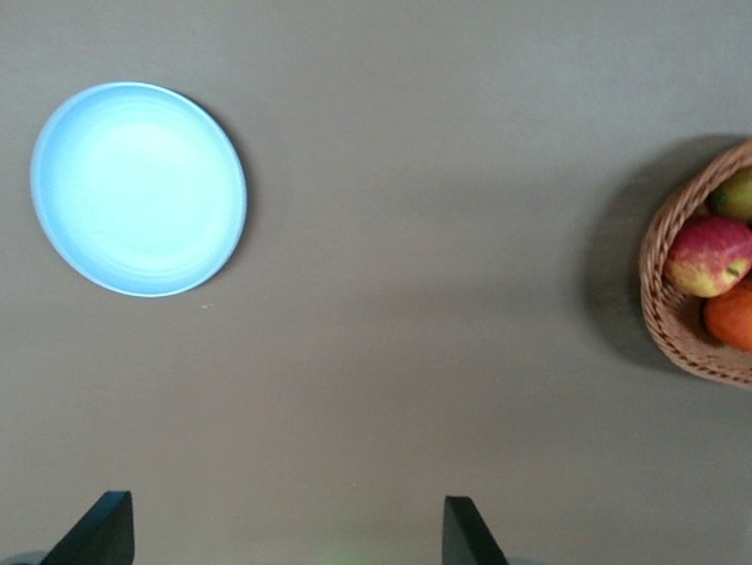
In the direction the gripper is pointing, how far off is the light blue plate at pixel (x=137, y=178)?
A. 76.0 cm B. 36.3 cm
B
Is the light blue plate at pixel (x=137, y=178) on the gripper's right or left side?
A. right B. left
B
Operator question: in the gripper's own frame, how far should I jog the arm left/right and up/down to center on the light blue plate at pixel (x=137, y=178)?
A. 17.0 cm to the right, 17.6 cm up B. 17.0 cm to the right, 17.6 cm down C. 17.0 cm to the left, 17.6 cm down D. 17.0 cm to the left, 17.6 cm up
D
